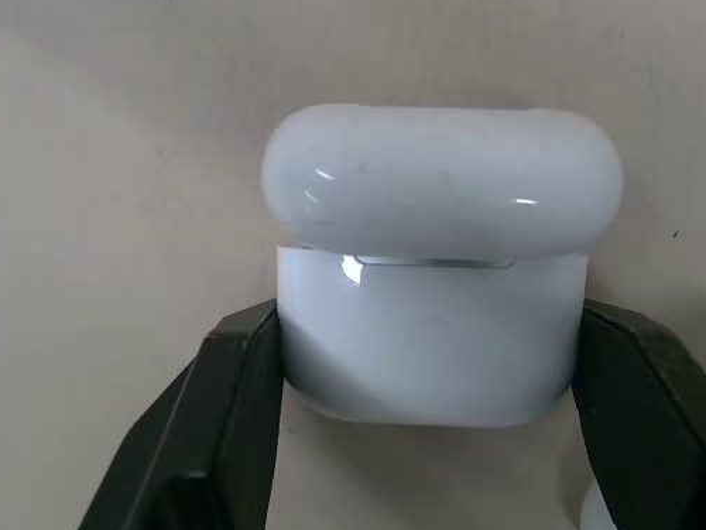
Operator: I'd like the distance from the camera to the spot at pixel 161,300. Use mm.
Robot: Approximately 100 mm
Operator: what is distance between the small glossy white rounded case near 435,349 and the spot at pixel 250,284
Use mm.
Robot: Approximately 34 mm
Operator: Compute the depth of the small glossy white rounded case near 435,349 in camera coordinates. Use mm.
Robot: Approximately 81 mm
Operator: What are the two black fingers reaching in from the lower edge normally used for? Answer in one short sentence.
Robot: They are used for gripping and picking up objects.
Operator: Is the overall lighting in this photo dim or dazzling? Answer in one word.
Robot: Dim
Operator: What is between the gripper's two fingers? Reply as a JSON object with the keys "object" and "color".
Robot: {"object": "earbud case", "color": "white"}
Operator: Which one is more in the foreground, the spot at pixel 172,127 or the spot at pixel 389,168?
Robot: The spot at pixel 389,168
